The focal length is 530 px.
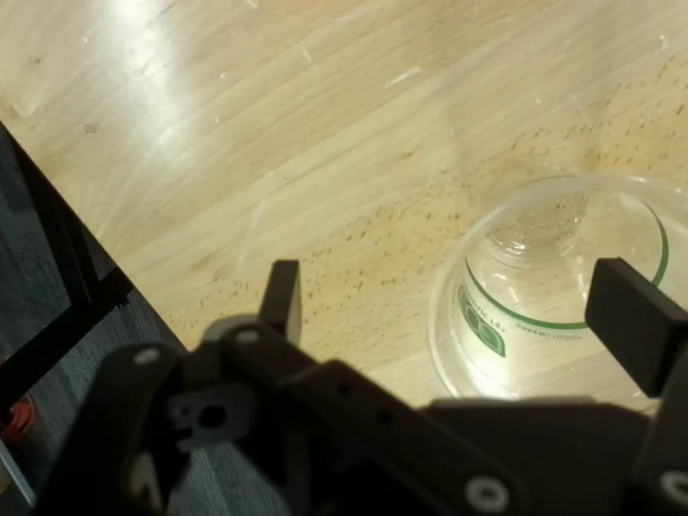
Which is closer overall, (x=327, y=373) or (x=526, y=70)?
(x=327, y=373)

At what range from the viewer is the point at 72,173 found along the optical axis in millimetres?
298

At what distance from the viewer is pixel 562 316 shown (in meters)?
0.277

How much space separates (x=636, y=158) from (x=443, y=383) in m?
0.159

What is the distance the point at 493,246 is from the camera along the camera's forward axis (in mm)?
269

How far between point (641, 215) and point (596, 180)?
0.094 ft

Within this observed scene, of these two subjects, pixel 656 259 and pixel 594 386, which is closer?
pixel 656 259

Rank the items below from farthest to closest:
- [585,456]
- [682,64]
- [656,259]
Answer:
[656,259] → [682,64] → [585,456]

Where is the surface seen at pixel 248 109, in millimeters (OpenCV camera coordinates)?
(-47, -74, 264)

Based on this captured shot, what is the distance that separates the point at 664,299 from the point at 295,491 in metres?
0.100

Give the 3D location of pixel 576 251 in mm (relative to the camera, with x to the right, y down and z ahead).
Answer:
(117, -3, 262)

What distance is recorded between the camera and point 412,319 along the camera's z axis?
0.296m

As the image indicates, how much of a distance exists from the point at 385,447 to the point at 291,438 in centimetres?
2.7

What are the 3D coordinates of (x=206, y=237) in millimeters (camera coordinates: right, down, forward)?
(-77, -11, 298)

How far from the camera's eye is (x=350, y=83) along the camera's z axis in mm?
250

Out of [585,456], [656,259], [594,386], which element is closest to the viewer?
[585,456]

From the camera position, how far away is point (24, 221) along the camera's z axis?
134.9 cm

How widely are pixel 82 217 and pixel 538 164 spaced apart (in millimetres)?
252

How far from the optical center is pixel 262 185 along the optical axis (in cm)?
27.9

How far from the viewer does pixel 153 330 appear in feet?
4.733

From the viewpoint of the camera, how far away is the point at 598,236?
0.843 feet

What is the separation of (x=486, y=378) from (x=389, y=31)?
0.193 metres

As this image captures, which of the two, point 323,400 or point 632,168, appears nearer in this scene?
point 323,400
